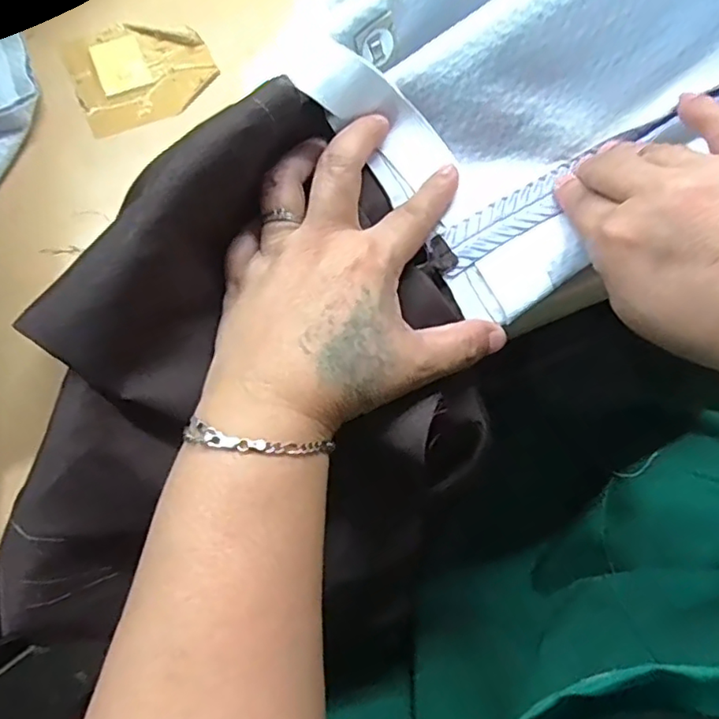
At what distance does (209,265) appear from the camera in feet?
0.776

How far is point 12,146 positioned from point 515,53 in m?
0.239

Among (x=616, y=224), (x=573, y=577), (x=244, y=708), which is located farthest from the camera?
(x=573, y=577)

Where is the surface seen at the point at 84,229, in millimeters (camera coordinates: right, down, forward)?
(-130, -61, 274)

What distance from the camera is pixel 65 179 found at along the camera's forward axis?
28.3 centimetres

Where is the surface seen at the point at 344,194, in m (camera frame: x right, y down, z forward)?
(-0.006, -0.068, 0.238)

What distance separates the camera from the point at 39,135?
0.942 feet

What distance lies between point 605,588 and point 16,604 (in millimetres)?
294

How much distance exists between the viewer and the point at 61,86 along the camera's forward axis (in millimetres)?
292

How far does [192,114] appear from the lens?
0.962 ft

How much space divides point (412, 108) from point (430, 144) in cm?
1.8

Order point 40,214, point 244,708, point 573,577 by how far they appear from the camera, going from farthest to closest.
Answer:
point 573,577, point 40,214, point 244,708

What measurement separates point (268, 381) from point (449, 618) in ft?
0.710

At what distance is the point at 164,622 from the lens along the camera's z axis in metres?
0.172

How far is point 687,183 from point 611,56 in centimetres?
9.8

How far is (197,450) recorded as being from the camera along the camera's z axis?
0.641 feet

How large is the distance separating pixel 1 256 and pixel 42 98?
0.085 m

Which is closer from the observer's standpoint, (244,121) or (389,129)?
(244,121)

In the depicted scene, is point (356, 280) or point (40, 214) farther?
point (40, 214)

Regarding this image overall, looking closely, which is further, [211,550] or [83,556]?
[83,556]

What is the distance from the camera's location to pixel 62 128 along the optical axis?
0.288m

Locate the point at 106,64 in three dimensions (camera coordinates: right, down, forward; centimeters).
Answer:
(-12.9, -15.1, 29.7)

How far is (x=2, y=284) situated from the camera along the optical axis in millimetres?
262
